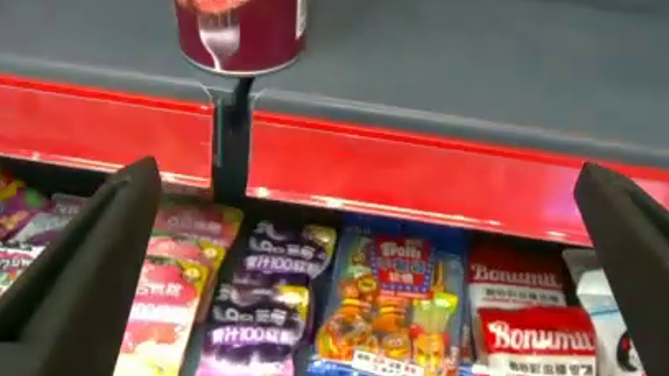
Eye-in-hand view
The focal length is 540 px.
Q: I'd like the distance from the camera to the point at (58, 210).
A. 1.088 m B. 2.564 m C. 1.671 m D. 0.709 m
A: D
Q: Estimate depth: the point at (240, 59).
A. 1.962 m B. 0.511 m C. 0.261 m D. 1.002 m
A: C
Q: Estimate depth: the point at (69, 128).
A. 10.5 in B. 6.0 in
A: A
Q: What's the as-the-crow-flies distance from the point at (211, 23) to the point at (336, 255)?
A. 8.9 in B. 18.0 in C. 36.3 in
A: B
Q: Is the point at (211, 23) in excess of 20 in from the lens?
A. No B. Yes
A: A
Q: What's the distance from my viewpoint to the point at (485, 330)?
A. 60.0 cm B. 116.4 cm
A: A
